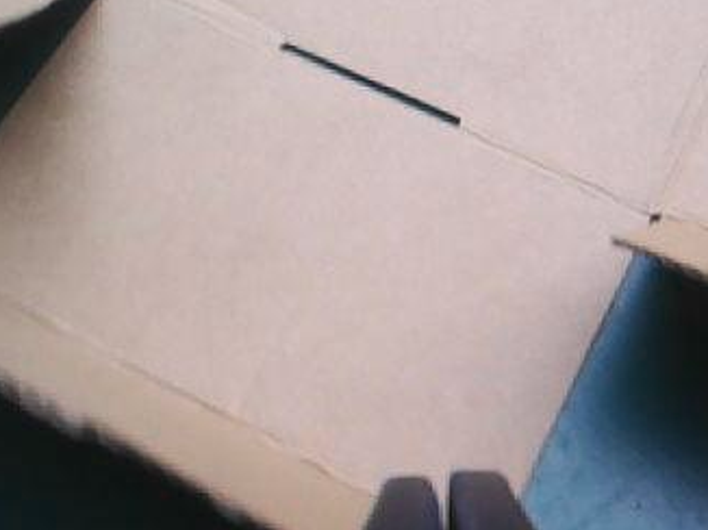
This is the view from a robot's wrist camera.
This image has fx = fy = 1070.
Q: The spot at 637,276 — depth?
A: Approximately 280 mm.
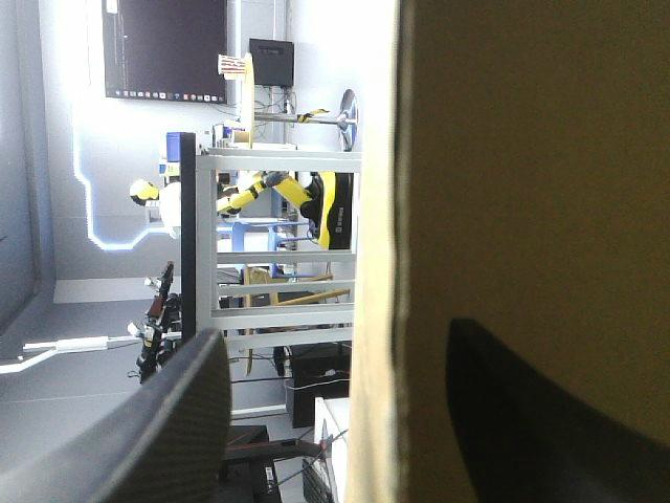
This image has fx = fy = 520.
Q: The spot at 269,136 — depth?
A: Approximately 5520 mm.
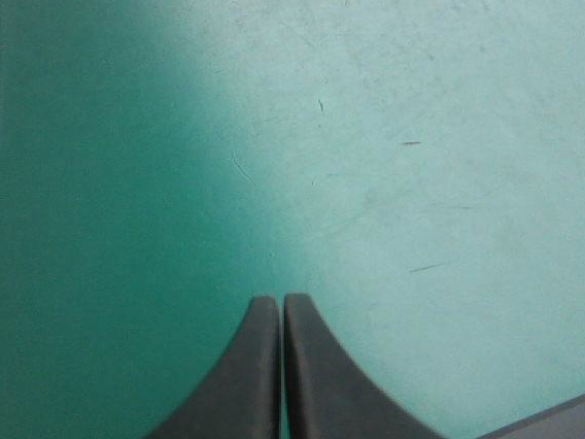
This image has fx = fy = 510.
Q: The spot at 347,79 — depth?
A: Approximately 269 mm.
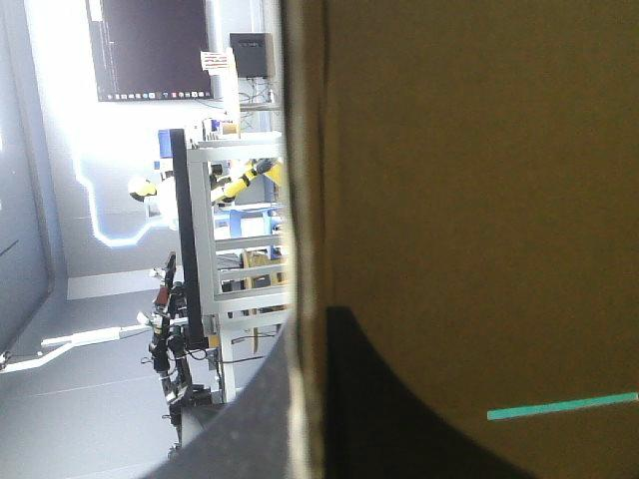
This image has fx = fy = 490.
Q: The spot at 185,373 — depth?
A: Approximately 1981 mm.
